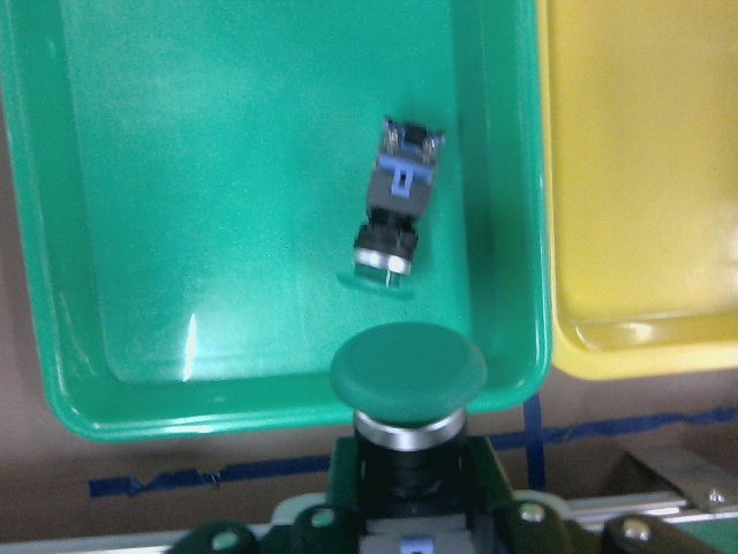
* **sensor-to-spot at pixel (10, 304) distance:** 11.1 inches
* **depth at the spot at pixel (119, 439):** 10.6 inches
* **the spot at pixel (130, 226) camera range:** 11.2 inches
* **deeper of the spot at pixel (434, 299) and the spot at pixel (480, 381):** The spot at pixel (434, 299)
